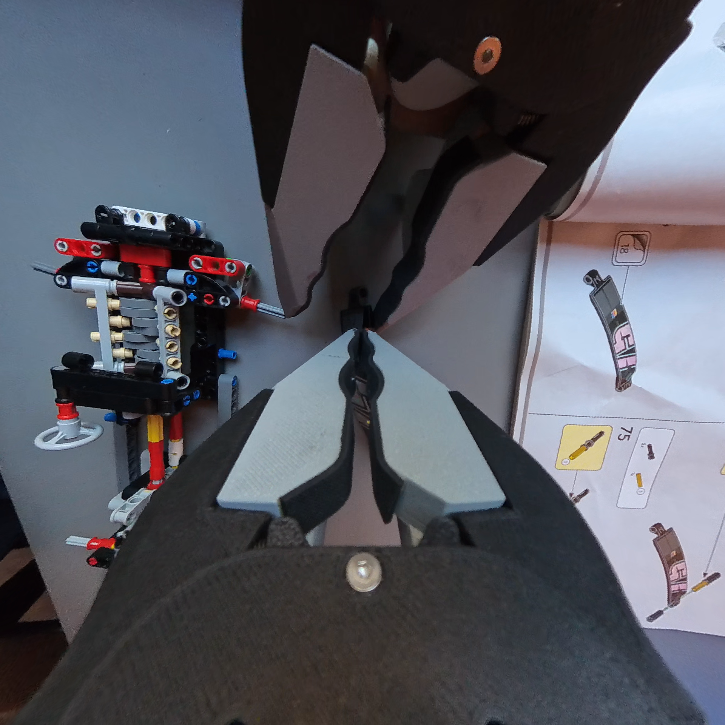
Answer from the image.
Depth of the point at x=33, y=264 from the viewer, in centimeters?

Approximately 15.6 cm.

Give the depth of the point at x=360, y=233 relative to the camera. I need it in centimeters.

About 16.0 cm.

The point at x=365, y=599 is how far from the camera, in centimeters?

Close to 4.7 cm.

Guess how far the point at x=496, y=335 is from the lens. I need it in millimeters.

Around 168 mm.

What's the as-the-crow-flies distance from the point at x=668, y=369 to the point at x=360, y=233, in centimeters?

approx 17.9 cm

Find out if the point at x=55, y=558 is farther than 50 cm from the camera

No.

